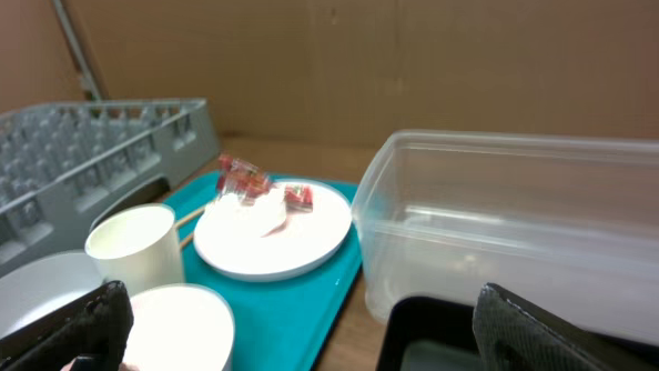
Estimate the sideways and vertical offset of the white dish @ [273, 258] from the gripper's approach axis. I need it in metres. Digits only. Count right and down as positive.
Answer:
-0.032, 0.181
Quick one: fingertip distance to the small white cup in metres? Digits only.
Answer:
0.292
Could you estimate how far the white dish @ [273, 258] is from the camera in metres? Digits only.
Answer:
0.394
